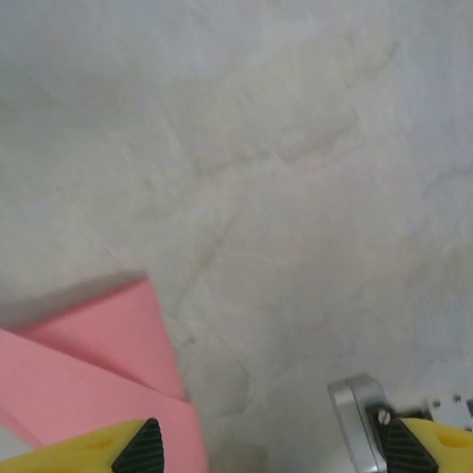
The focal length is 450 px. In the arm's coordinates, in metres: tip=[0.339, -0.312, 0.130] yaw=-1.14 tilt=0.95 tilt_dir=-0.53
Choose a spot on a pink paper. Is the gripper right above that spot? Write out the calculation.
Pink paper: pixel (61, 397)
Going straight down, the gripper lands at: (50, 375)
Gap right in the image ~ 0.005 m
Gap up in the image ~ -0.009 m
Image right, in the arm's axes = (cos(yaw), sin(yaw)) = (cos(-1.14), sin(-1.14)) = (0.418, -0.909)
Image up, in the arm's axes = (-sin(yaw), cos(yaw)) = (0.909, 0.418)
Move = gap right * image right + gap up * image up = 0.005 * (0.418, -0.909) + (-0.009) * (0.909, 0.418) = (-0.006, -0.008) m
Goal = tip + move = (0.339, -0.312) + (-0.006, -0.008) = (0.333, -0.320) m
Distance to move = sqrt((-0.006)**2 + (-0.008)**2) = 0.010 m
Lined up (within 0.02 m)? 0.010 < 0.02, so yes
